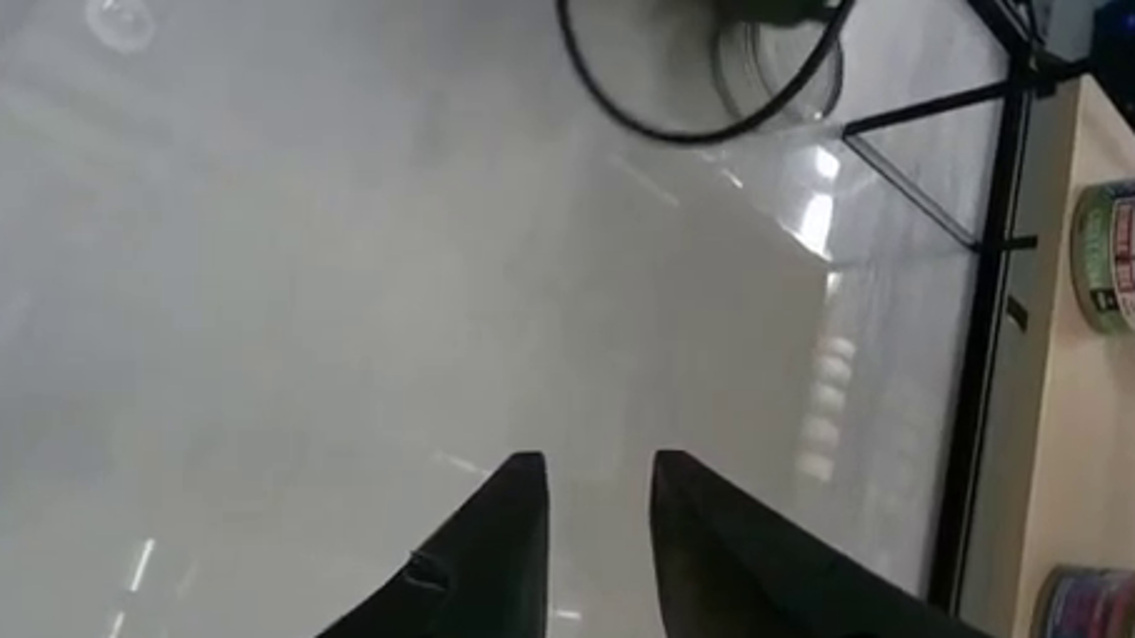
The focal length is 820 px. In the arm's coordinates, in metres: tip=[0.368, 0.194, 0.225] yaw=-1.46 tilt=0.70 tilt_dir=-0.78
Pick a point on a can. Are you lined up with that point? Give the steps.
Can: pixel (1133, 226)
Going straight down, the gripper lands at: (218, 435)
Offset right in the picture ≈ 0.398 m
Offset up in the picture ≈ 0.104 m
Picture right, in the arm's axes = (cos(yaw), sin(yaw)) = (cos(-1.46), sin(-1.46)) = (0.111, -0.994)
Picture up, in the arm's axes = (-sin(yaw), cos(yaw)) = (0.994, 0.111)
Move = offset right · picture right + offset up · picture up = 0.398 · (0.111, -0.994) + 0.104 · (0.994, 0.111) = (0.148, -0.384) m
New position = tip + move = (0.368, 0.194) + (0.148, -0.384) = (0.516, -0.190) m
Length of the move = √(0.148² + (-0.384)²) = 0.412 m
Lined up (within 0.02 m)? 0.412 ≥ 0.02, so no
